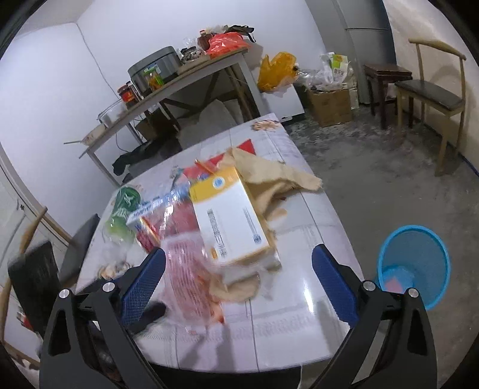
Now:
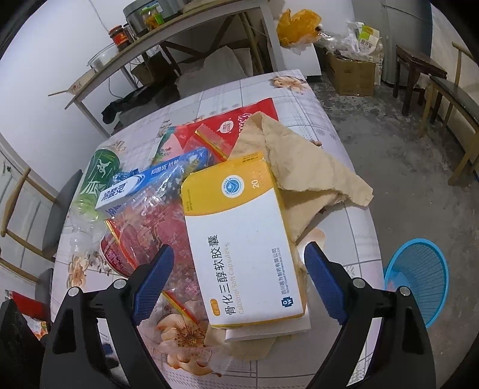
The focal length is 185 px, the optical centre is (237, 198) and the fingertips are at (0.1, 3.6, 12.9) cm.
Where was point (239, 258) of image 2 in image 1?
[225, 218]
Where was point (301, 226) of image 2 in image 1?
[265, 204]
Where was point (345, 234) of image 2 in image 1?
[303, 209]
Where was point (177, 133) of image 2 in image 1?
[185, 172]
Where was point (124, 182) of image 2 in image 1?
[150, 203]
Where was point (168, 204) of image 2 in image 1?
[183, 202]
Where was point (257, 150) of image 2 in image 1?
[231, 165]
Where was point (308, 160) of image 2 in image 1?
[263, 166]
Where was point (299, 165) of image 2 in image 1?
[257, 170]
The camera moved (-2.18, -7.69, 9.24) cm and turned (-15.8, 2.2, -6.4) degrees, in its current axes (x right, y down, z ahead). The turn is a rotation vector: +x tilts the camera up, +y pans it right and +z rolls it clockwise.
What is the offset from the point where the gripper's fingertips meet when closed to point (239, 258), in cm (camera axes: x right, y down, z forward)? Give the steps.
Same point in image 1: (225, 218)
Lens distortion: small
With the camera's turn undone = (225, 218) rotated by (15.8, -2.2, 6.4) degrees = (218, 165)
Shift in y = 165 − 258 = -93 px
Pixels from centre = 165 − 198 = -33 px
Depth = (focal length × move down − pixels from centre × move ahead) / shift = (185 × (-7.69) − (-33) × 9.24) / (-93) = (-1422.65 − (-304.92)) / (-93) = -1117.73 / (-93) = 12.0 cm
Right of the camera ≈ 0.2 cm
Down from the camera ≈ 4.1 cm
From the fingertips = (right, down, depth) − fingertips = (0.2, 4.1, 12.0) − (0.1, 3.6, 12.9) = (0.1, 0.5, -0.9) cm
Between the fingers? yes
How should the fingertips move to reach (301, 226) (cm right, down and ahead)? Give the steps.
Same point in image 1: (265, 204)
Lens distortion: small
With the camera's turn undone = (265, 204) rotated by (15.8, -2.2, 6.4) degrees = (260, 155)
Shift in y = 155 − 226 = -71 px
Pixels from centre = 155 − 198 = -43 px
Depth = (focal length × move down − pixels from centre × move ahead) / shift = (185 × (-7.69) − (-43) × 9.24) / (-71) = (-1422.65 − (-397.32)) / (-71) = -1025.33 / (-71) = 14.4 cm
Right of the camera ≈ 5.3 cm
Down from the camera ≈ 2.3 cm
From the fingertips = (right, down, depth) − fingertips = (5.3, 2.3, 14.4) − (0.1, 3.6, 12.9) = (5.2, -1.3, 1.5) cm
Between the fingers? no
